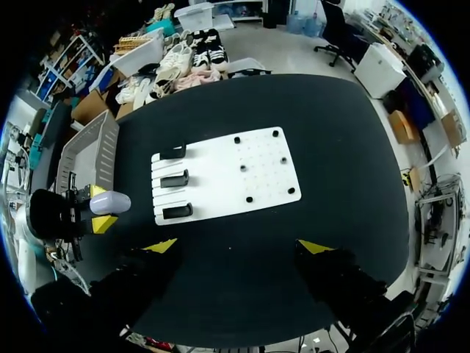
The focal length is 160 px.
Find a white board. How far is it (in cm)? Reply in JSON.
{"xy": [219, 187], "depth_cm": 29.3}
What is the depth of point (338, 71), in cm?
127.0
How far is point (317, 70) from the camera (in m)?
1.280
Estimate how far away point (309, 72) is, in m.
1.273
